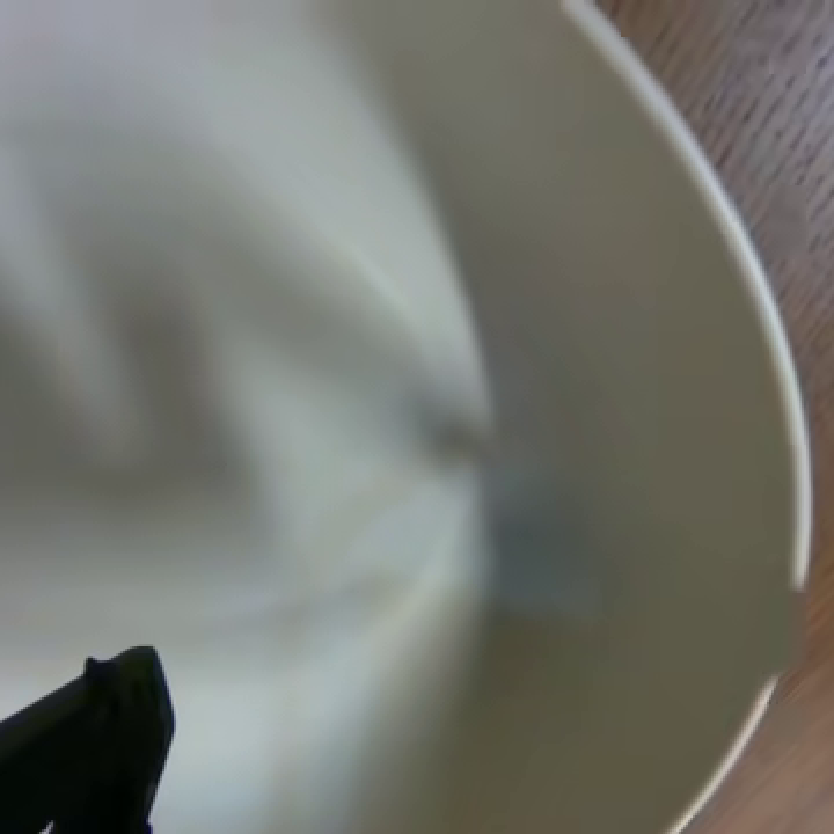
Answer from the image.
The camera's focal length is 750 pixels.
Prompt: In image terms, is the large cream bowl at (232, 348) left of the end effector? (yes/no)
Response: Yes.

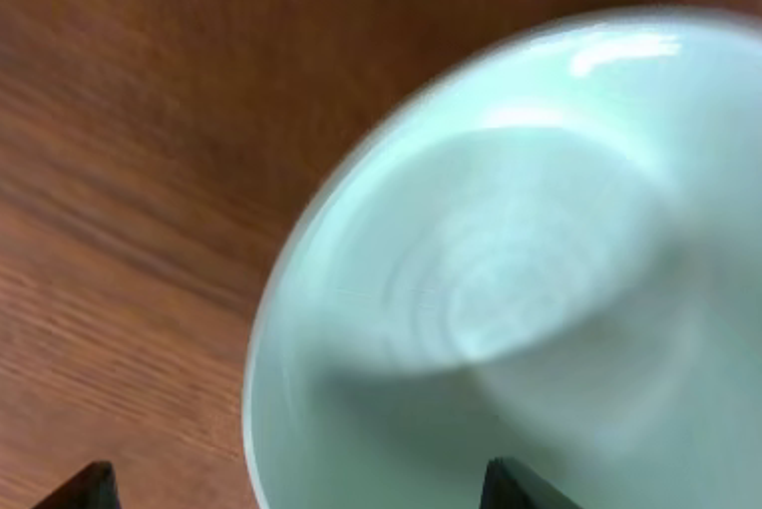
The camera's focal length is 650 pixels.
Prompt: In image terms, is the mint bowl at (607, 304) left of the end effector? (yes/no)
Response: No.

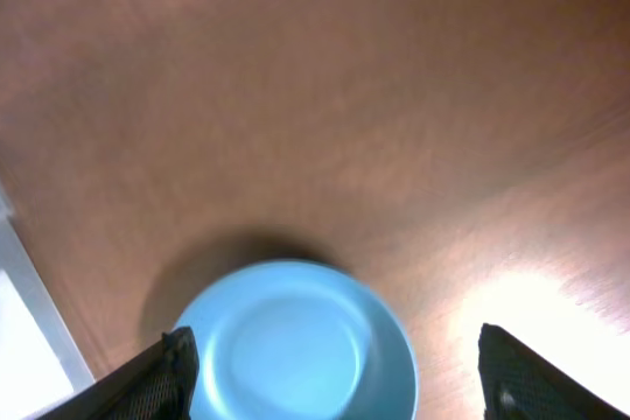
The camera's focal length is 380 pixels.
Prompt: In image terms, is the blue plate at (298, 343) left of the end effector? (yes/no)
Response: Yes.

